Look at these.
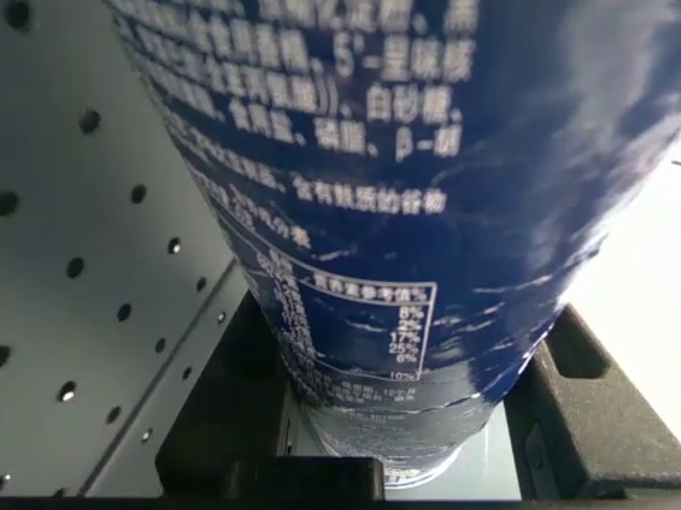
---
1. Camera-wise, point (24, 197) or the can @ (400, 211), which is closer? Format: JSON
{"estimate": "can @ (400, 211)"}
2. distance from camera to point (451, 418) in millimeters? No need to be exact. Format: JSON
{"estimate_mm": 83}
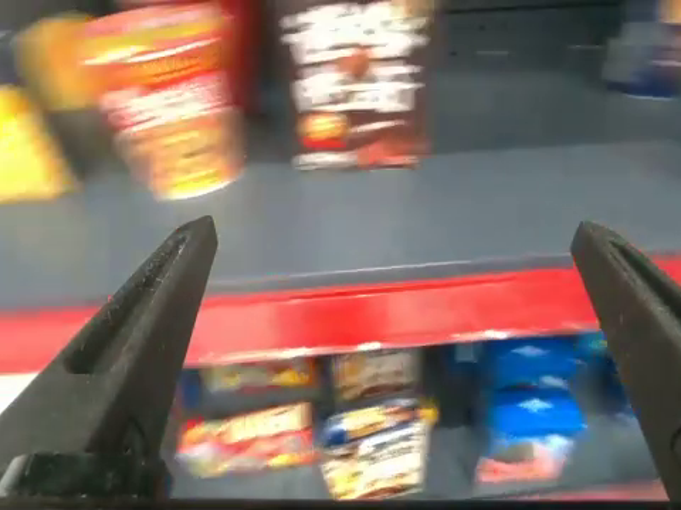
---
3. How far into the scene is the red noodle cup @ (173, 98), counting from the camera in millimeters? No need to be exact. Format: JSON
{"estimate_mm": 278}
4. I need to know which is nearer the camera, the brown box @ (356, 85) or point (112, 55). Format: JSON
{"estimate": "point (112, 55)"}
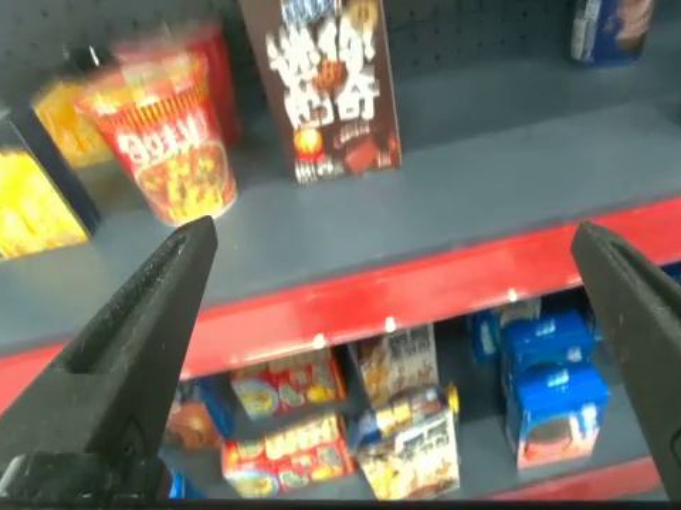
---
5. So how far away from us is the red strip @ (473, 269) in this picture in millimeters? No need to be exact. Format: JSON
{"estimate_mm": 295}
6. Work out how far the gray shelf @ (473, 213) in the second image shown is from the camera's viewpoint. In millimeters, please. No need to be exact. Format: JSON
{"estimate_mm": 309}
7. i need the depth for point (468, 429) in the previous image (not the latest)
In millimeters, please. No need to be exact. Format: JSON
{"estimate_mm": 601}
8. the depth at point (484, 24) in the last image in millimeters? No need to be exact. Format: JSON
{"estimate_mm": 493}
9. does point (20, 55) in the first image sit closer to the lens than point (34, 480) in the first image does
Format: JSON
{"estimate": true}
